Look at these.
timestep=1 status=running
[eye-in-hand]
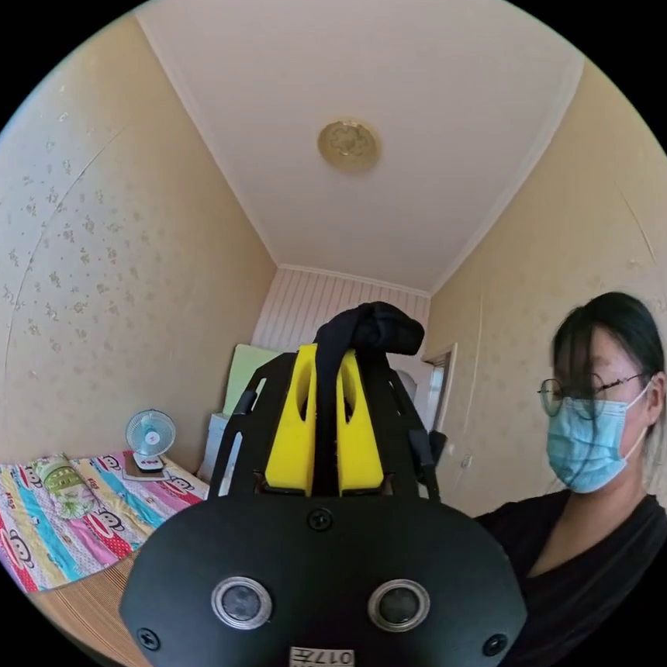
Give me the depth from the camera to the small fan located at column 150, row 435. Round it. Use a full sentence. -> In camera coordinates, the small fan located at column 150, row 435 has a depth of 1.3 meters.
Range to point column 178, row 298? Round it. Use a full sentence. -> Along the camera's viewing axis, point column 178, row 298 is 1.9 meters out.
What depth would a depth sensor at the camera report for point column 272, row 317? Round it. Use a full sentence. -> The range from the camera to point column 272, row 317 is 3.6 meters.
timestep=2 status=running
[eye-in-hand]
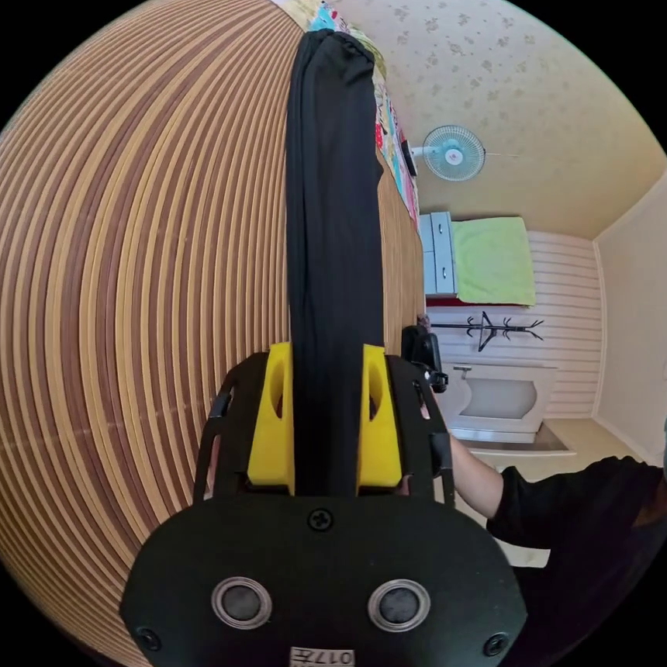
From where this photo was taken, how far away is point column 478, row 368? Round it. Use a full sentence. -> Measured from the camera, point column 478, row 368 is 2.8 meters away.
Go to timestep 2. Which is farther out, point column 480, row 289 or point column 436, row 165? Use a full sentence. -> As for point column 480, row 289 and point column 436, row 165, the farther away is point column 480, row 289.
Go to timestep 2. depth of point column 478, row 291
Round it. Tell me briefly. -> Point column 478, row 291 is at a depth of 2.6 meters.
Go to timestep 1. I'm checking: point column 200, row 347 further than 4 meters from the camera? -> No
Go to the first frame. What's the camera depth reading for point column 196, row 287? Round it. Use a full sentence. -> Point column 196, row 287 appears at a camera distance of 2.1 meters.
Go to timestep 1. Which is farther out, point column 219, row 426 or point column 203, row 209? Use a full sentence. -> Given point column 219, row 426 and point column 203, row 209, the farther one from the lens is point column 219, row 426.
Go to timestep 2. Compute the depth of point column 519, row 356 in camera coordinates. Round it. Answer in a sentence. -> The distance between the camera and point column 519, row 356 comes out to 2.5 meters.
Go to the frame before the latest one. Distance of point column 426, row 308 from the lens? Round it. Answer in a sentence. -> The distance between the camera and point column 426, row 308 comes out to 3.4 meters.
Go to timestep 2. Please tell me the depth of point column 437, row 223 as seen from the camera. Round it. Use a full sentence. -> The distance from the camera to point column 437, row 223 is 2.6 meters.
